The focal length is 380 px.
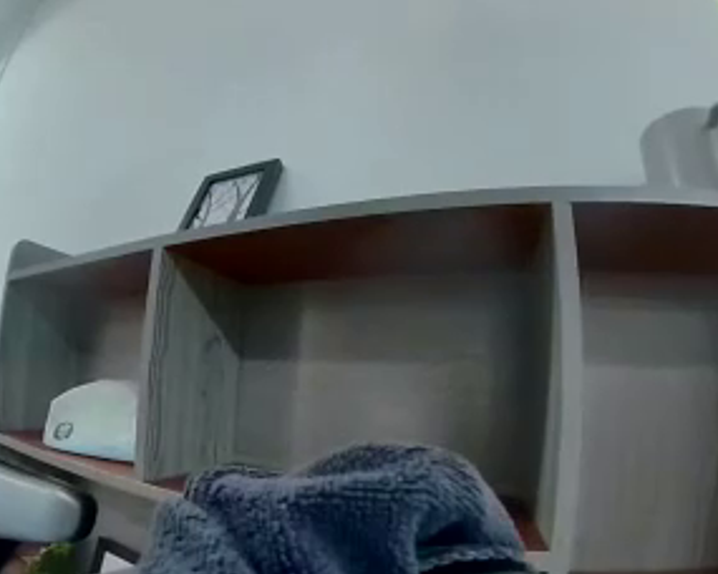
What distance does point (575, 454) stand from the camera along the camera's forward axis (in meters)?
0.185

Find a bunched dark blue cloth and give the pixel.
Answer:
(313,572)

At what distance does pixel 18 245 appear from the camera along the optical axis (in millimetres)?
432

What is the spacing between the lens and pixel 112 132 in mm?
630

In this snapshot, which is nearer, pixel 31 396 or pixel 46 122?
pixel 31 396

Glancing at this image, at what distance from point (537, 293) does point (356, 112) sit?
0.308 meters

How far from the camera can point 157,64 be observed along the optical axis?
64.5cm

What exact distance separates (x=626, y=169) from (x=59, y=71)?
1298mm

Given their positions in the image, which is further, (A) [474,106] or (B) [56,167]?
(B) [56,167]

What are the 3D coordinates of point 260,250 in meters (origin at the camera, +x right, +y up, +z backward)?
(-0.085, 0.033, -0.326)

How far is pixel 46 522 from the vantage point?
0.336ft

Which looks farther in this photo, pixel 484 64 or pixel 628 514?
pixel 484 64

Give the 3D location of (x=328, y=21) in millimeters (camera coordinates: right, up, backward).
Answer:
(-39, 397, -525)

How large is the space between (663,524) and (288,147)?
56.8cm

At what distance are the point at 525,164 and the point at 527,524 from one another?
0.328m

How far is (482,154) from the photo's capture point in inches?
15.41

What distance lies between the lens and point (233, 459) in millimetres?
374

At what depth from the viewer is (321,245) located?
0.315 metres
